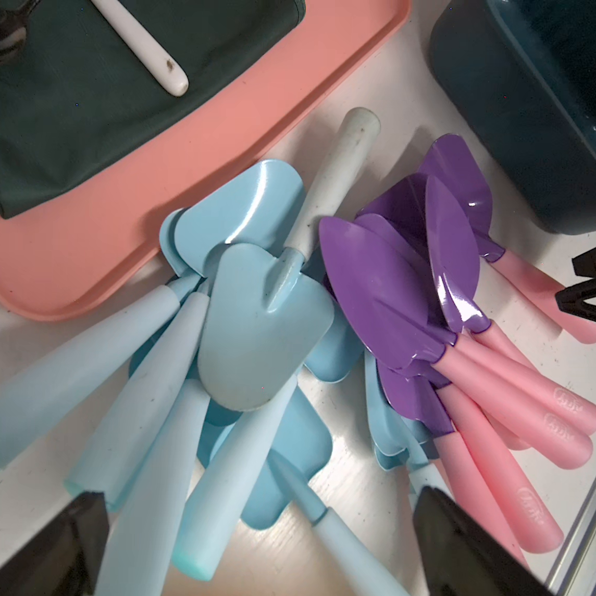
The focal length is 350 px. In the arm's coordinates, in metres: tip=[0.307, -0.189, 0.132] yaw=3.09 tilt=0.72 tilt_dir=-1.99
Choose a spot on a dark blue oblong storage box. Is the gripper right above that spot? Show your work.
Dark blue oblong storage box: pixel (523, 83)
Where the gripper would land: (212, 448)
Gap right in the image ≈ 0.215 m
Gap up in the image ≈ 0.224 m
Image right, in the arm's axes = (cos(yaw), sin(yaw)) = (cos(3.09), sin(3.09)) = (-0.999, 0.052)
Image up, in the arm's axes = (-sin(yaw), cos(yaw)) = (-0.052, -0.999)
Move = gap right * image right + gap up * image up = 0.215 * (-0.999, 0.052) + 0.224 * (-0.052, -0.999) = (-0.226, -0.213) m
New position = tip + move = (0.307, -0.189) + (-0.226, -0.213) = (0.081, -0.402) m
Length of the move = sqrt((-0.226)^2 + (-0.213)^2) = 0.311 m
Lined up (within 0.02 m)? 0.311 >= 0.02, so no
